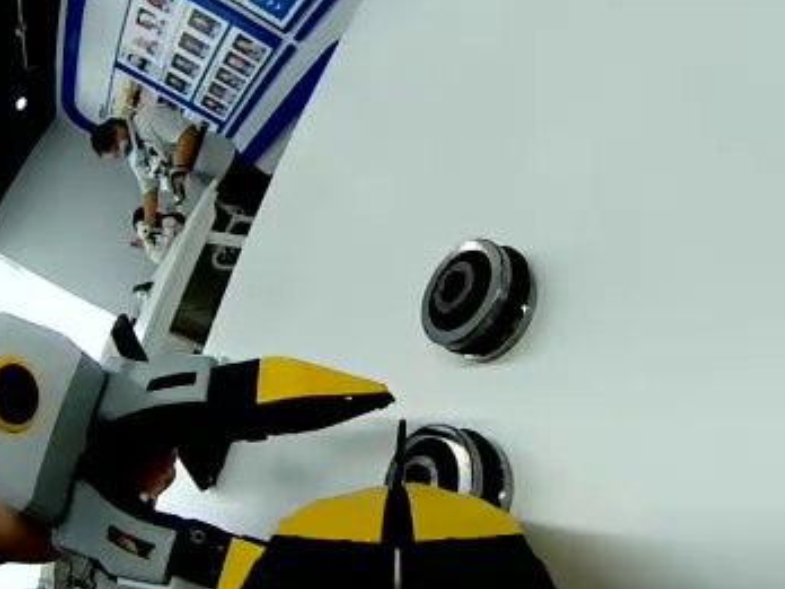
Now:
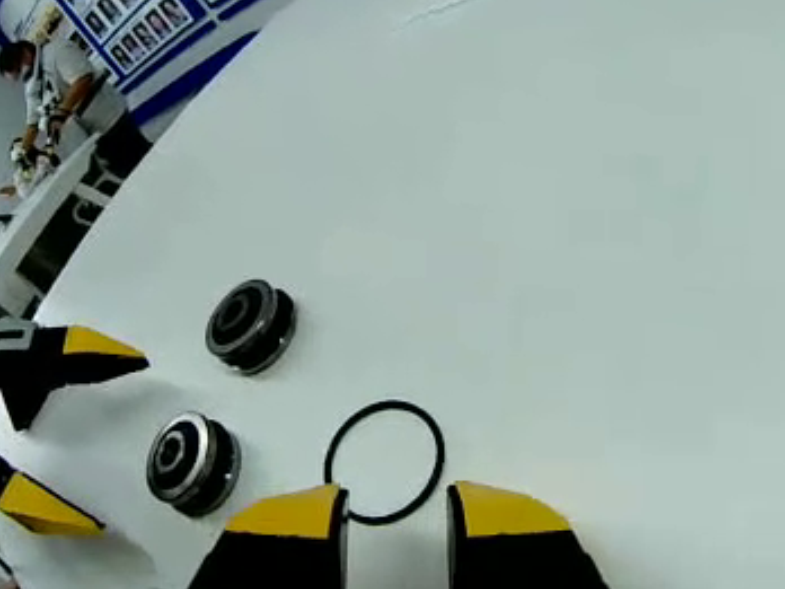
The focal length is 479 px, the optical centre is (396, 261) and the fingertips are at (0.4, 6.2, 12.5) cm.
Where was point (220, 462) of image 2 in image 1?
[490, 481]
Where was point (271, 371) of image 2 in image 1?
[520, 347]
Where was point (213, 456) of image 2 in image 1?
[480, 477]
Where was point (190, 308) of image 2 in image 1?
[392, 307]
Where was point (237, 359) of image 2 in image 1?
[474, 345]
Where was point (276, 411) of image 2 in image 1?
[539, 396]
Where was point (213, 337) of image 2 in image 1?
[433, 324]
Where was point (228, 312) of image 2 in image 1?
[448, 288]
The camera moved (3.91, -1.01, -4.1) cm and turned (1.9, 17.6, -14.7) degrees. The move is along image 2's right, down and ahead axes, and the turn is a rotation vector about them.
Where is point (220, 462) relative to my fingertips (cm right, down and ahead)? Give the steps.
Match in image 1: (490, 481)
Lens distortion: too large to triangulate
Depth by eye ≈ 16.5 cm
Right of the camera ≈ -6.8 cm
Down from the camera ≈ 7.8 cm
Offset = (right, down, depth) - fingertips = (-6.8, 7.8, 16.5) - (0.4, 6.2, 12.5) = (-7.2, 1.6, 4.0) cm
Between the fingers? no
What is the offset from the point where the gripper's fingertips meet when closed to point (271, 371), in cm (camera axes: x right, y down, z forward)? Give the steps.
Match in image 1: (520, 347)
Lens distortion: too large to triangulate
Depth by eye ≈ 20.1 cm
Right of the camera ≈ -5.5 cm
Down from the camera ≈ 4.8 cm
Offset = (right, down, depth) - fingertips = (-5.5, 4.8, 20.1) - (0.4, 6.2, 12.5) = (-5.9, -1.4, 7.6) cm
Between the fingers? no
